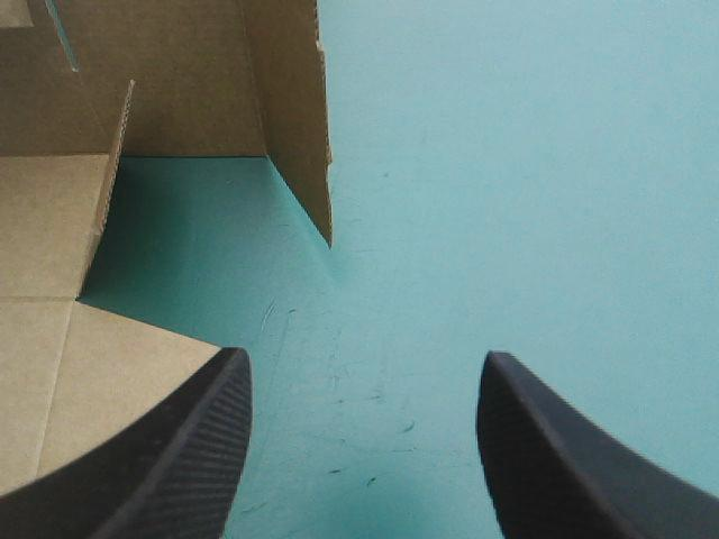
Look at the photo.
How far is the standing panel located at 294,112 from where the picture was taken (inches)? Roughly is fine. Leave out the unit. 11
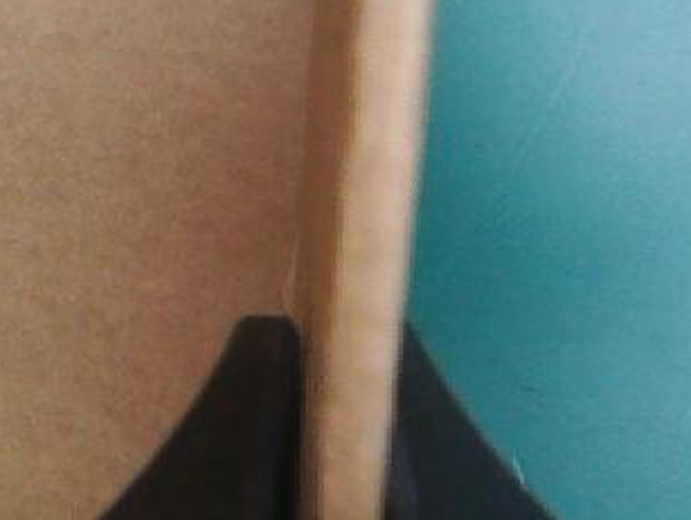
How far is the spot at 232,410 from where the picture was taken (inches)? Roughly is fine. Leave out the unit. 4
